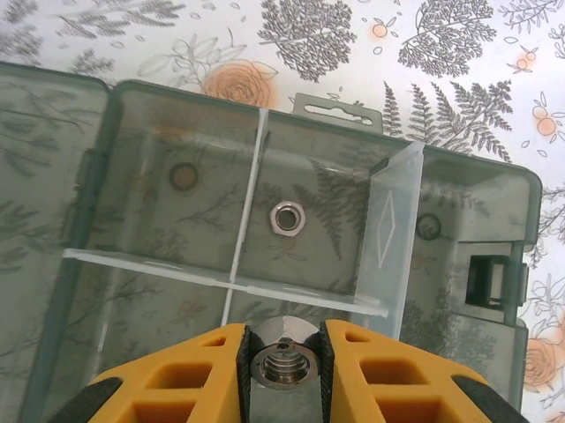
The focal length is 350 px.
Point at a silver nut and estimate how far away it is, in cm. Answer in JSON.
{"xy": [285, 341], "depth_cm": 8.9}
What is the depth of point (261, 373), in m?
0.093
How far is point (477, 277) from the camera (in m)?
0.176
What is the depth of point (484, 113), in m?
0.216
